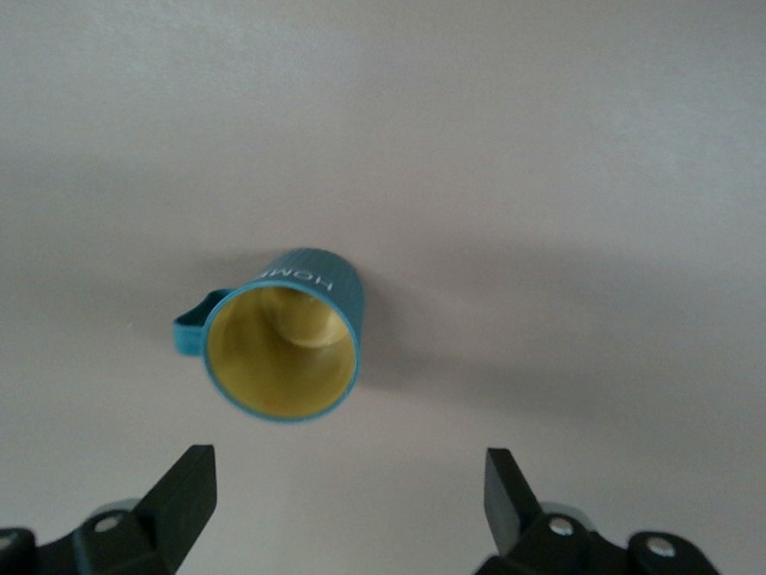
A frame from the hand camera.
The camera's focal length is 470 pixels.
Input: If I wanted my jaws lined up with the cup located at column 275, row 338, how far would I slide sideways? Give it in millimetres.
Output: left 67 millimetres
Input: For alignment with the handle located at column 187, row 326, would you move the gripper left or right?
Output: left
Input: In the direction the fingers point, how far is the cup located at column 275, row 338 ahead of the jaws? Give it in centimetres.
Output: 17.1 centimetres
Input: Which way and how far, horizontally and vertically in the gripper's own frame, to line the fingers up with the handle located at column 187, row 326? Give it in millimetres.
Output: left 100 millimetres; up 28 millimetres
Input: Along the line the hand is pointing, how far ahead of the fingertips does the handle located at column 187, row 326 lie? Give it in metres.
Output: 0.100 metres
